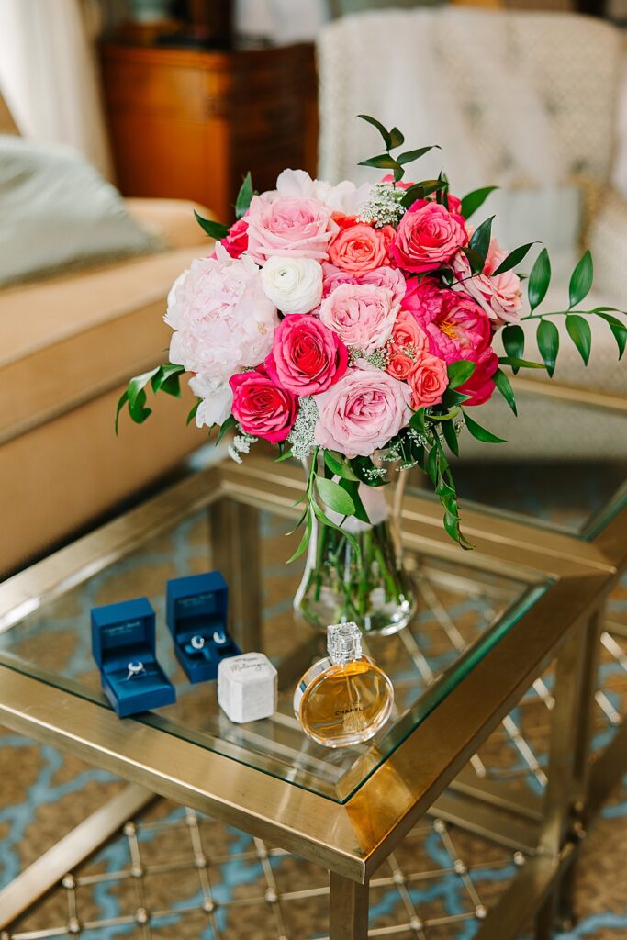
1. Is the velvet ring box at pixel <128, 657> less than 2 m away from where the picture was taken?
yes
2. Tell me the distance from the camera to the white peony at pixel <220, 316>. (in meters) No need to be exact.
about 1.4 m
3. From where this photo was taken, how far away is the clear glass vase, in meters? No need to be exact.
about 1.5 m
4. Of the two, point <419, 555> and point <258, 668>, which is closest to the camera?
point <258, 668>
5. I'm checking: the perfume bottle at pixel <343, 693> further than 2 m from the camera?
no
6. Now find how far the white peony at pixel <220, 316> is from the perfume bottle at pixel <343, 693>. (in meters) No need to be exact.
about 0.3 m
